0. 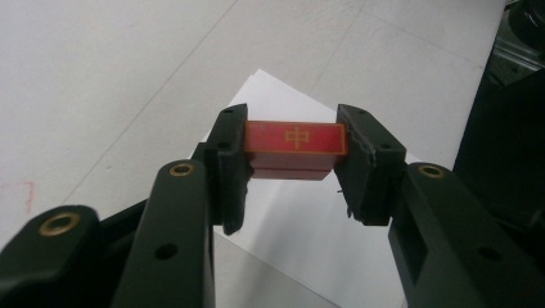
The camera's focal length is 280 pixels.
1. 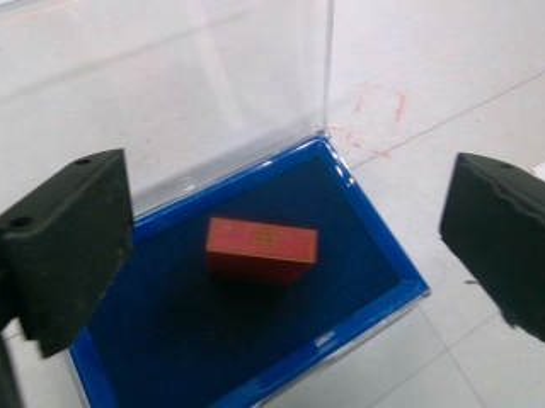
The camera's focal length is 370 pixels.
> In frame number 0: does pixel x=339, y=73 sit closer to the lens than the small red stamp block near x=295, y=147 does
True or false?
false
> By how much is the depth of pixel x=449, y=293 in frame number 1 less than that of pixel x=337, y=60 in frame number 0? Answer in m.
0.041 m
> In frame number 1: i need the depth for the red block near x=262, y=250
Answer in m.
0.118 m
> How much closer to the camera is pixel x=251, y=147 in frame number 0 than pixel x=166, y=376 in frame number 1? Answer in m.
0.046 m
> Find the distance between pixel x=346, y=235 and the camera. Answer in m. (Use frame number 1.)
0.159 m
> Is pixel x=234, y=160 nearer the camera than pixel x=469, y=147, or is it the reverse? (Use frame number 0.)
pixel x=234, y=160
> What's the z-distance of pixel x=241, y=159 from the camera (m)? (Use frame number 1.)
0.183 m
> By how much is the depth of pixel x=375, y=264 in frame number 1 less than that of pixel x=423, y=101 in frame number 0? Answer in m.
0.047 m
